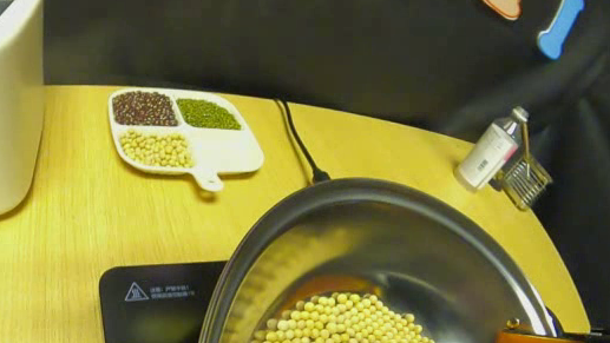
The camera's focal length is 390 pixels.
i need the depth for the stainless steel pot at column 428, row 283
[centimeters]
24.9 centimetres
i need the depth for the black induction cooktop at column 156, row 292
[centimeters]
18.1 centimetres
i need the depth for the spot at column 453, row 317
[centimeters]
24.7 centimetres
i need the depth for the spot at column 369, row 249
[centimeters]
23.7 centimetres
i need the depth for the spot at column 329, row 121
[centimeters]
56.8 centimetres
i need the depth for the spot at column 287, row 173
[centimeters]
40.9 centimetres
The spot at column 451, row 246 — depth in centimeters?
24.1 centimetres
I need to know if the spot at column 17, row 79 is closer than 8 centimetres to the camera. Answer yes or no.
No
